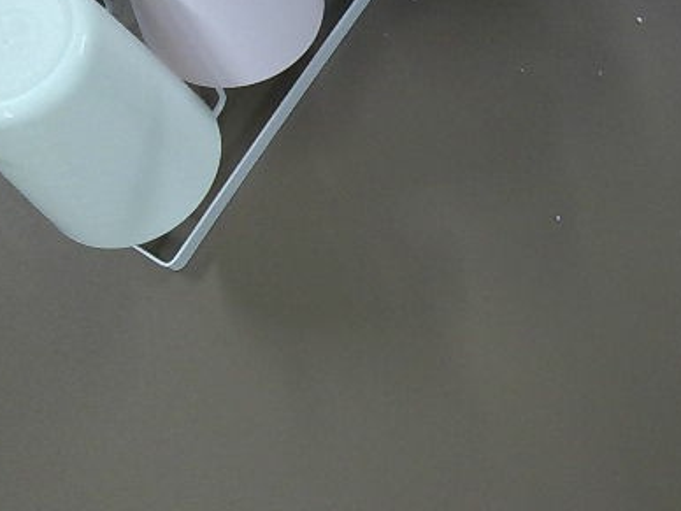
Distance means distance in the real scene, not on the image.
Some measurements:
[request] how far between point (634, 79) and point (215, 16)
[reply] ~21 centimeters
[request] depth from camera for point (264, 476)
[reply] ~39 centimeters
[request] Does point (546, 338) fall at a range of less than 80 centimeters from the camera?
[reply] yes
